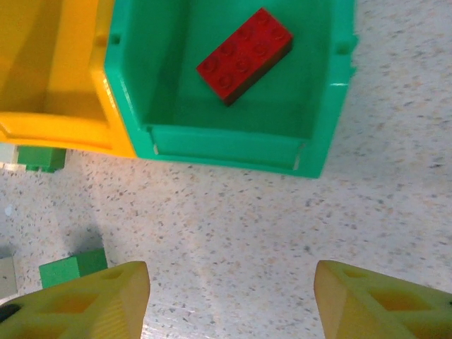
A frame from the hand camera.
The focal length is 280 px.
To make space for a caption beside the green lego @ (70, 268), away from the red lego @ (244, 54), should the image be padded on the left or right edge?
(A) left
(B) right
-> A
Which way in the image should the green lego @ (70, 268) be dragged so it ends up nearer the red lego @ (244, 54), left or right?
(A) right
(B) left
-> A
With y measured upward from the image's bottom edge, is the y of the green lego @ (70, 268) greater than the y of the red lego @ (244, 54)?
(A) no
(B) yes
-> A
